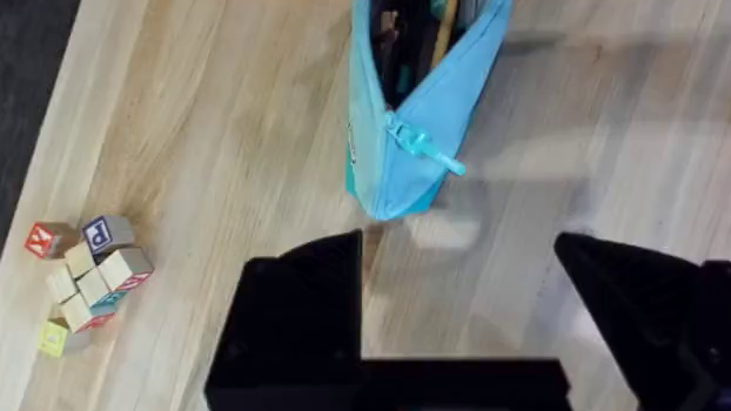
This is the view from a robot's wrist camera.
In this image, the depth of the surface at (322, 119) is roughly 40.2 cm.
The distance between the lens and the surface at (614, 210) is 34.1 cm.
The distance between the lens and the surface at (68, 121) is 47.2 cm.
